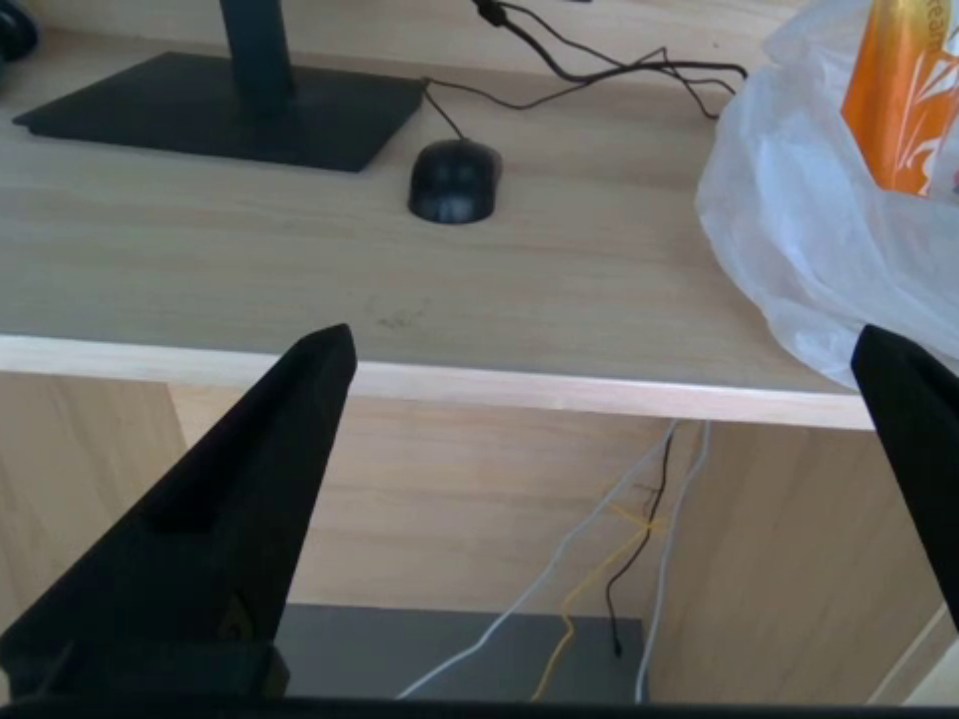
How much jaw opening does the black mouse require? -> Probably around 5.0 cm.
